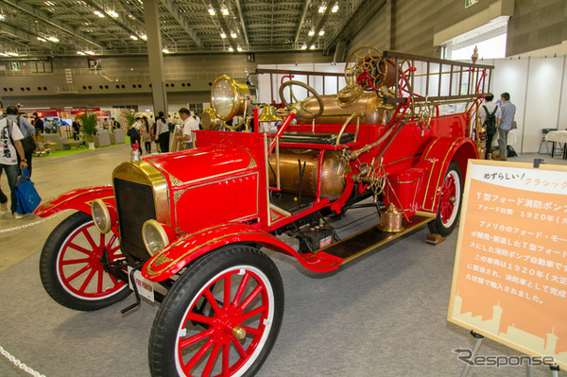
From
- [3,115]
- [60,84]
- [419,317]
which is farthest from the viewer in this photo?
[60,84]

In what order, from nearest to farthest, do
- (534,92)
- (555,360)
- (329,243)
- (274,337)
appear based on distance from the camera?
(555,360) < (274,337) < (329,243) < (534,92)

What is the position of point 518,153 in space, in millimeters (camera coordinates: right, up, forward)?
(6765, 1007, 9688)

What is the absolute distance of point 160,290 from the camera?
2814mm

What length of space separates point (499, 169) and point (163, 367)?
1.80 meters

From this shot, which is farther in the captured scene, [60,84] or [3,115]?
[60,84]

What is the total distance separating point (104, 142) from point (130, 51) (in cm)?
1230

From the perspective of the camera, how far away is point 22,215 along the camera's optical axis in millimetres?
5383

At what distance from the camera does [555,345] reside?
1.41m

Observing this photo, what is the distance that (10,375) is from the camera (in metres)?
2.05

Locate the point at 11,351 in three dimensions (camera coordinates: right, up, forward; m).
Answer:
(-1.83, -1.10, 2.26)

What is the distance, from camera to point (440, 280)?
3002 millimetres

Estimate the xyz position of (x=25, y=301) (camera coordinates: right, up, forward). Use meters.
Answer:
(-2.22, -0.98, 2.89)

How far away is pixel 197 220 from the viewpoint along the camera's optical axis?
6.80 ft

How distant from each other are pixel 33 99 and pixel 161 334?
3301 cm

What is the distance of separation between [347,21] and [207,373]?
19544 millimetres

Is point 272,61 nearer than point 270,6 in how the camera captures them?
No

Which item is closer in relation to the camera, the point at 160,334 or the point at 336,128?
the point at 160,334

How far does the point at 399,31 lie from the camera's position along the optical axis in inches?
528

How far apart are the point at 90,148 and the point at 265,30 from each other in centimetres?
1281

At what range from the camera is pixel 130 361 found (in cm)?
214

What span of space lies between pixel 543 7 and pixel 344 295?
24.3 ft

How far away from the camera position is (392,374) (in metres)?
1.95
